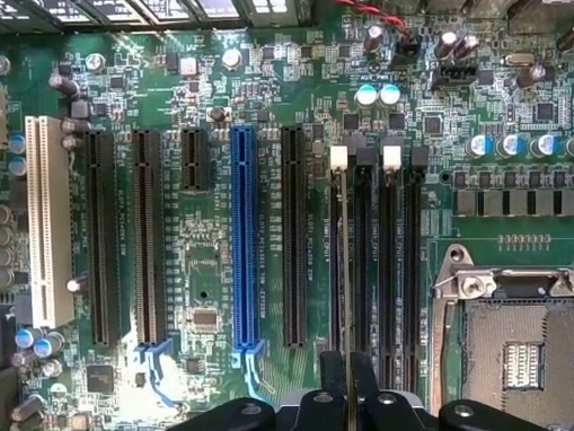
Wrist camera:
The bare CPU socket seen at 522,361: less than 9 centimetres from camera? no
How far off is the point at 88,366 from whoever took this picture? 19.7 centimetres
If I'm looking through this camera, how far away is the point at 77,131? 18.8 centimetres
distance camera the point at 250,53 18.8 centimetres
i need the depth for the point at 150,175 18.3 centimetres
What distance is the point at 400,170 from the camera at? 17.8 centimetres
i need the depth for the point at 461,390 18.0 centimetres
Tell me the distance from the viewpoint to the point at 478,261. 18.0 centimetres
